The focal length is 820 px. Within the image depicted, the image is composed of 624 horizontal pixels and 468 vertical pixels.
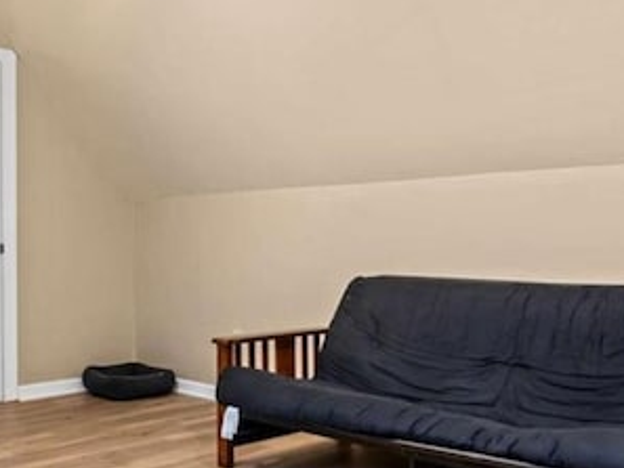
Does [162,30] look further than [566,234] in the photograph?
Yes

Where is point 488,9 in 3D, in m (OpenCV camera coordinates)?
(0.63, -0.80, 3.04)

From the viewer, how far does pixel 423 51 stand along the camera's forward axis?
11.0 feet

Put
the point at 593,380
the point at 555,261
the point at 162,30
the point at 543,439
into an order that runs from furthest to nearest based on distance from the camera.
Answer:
the point at 162,30
the point at 555,261
the point at 593,380
the point at 543,439

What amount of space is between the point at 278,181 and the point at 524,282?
1.61 m

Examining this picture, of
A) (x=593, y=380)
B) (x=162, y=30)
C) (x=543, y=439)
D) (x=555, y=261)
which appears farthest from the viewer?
(x=162, y=30)

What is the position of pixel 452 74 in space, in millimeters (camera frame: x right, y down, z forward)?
(557, -627, 3357)

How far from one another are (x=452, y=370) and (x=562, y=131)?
40.6 inches

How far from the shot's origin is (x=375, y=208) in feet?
13.6

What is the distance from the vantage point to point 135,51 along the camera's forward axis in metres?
4.35

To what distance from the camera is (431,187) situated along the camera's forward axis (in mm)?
3905

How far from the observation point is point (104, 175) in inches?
211

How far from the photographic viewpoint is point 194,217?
5113 mm

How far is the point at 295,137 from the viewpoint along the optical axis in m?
4.17

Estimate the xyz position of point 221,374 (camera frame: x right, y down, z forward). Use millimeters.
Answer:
(-378, 590, 3371)

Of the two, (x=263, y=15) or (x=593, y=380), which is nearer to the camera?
(x=593, y=380)

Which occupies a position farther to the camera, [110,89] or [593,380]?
[110,89]

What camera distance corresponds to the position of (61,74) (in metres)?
4.87

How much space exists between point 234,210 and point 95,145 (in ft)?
3.47

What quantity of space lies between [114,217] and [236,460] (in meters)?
2.46

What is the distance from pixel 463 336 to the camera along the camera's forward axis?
3.34 metres

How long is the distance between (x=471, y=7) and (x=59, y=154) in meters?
3.04

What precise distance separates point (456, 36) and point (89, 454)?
7.80ft
